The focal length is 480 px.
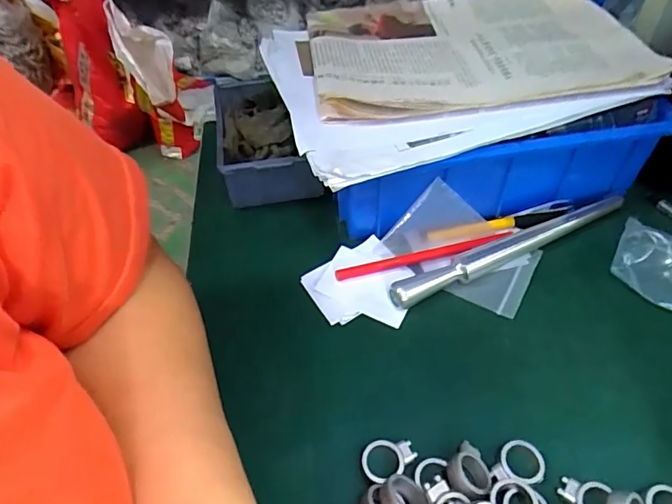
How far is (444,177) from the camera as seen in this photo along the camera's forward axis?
38.0 centimetres

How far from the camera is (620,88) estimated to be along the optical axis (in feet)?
1.239

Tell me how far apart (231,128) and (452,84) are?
0.209 meters

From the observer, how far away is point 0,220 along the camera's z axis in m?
0.165

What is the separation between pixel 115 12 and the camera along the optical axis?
1.873 m

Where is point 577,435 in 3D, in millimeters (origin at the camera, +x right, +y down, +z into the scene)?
(155, 118, 307)

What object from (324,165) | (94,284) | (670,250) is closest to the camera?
(94,284)

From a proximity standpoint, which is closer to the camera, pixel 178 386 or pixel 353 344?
pixel 178 386

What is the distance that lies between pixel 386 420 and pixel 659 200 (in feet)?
1.059

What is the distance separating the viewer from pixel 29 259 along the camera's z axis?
0.180m

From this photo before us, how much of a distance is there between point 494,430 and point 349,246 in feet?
0.606

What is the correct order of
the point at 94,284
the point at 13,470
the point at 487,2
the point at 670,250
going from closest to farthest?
the point at 13,470 < the point at 94,284 < the point at 670,250 < the point at 487,2

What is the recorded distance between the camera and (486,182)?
0.395 m

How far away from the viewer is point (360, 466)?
0.290 m

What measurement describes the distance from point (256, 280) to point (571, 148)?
278 millimetres

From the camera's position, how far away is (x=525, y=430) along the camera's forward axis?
308mm

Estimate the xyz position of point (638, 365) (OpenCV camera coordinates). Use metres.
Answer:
(0.214, 0.080, 0.338)

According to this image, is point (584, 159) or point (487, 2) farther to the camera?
point (487, 2)

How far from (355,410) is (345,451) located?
29 mm

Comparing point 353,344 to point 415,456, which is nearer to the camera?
point 415,456

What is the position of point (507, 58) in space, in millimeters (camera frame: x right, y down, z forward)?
(150, -169, 417)

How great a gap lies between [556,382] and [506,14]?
362 mm

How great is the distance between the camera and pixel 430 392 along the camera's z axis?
1.070ft
